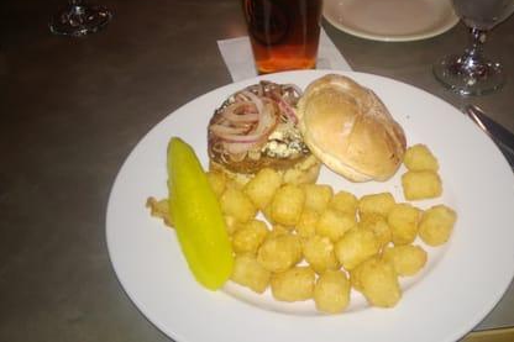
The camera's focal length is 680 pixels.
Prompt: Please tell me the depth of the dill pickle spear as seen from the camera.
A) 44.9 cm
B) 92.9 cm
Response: A

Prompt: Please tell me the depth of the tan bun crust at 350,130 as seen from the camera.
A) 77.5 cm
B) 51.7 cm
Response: B

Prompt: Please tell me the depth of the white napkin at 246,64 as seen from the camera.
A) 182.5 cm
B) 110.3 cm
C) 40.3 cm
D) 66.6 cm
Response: D

